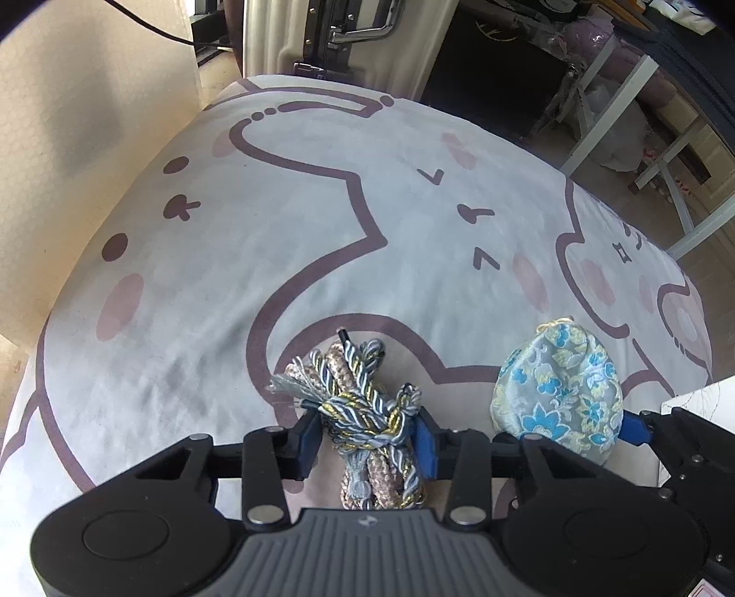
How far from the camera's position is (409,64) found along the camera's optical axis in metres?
0.283

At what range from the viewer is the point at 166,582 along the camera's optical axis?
3.7cm

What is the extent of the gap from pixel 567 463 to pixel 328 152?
0.885 ft

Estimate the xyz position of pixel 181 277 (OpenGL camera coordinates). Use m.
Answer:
(-0.116, 0.036, -0.191)

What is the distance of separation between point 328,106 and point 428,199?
14.4 centimetres

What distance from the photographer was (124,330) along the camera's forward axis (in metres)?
0.171

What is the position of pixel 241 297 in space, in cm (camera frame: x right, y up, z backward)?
(-7.4, 2.2, -19.3)

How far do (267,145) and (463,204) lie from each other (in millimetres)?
171

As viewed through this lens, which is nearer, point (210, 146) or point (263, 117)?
point (210, 146)

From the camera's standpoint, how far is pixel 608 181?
71.3 centimetres

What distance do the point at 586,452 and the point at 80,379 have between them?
1.028 ft

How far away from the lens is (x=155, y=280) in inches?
7.36

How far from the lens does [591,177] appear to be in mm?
688

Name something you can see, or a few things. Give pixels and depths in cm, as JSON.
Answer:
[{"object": "bunny-print cover", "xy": [276, 230], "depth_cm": 21.5}]

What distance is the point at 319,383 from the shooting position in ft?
0.468

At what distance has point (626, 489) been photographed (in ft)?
0.185

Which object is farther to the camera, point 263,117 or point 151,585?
point 263,117
